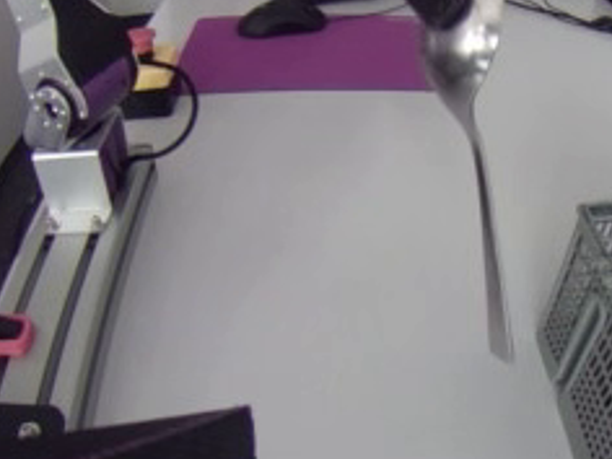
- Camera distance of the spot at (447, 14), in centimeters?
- Roughly 13.1 centimeters from the viewpoint.
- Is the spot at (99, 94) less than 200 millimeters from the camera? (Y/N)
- N.
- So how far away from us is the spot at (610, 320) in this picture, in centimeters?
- About 27.2 centimeters.
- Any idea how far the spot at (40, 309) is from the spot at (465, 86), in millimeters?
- Around 340 millimeters.
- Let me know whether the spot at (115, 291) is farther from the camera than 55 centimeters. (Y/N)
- N.
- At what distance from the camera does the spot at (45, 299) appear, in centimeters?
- It's roughly 38.4 centimeters from the lens.
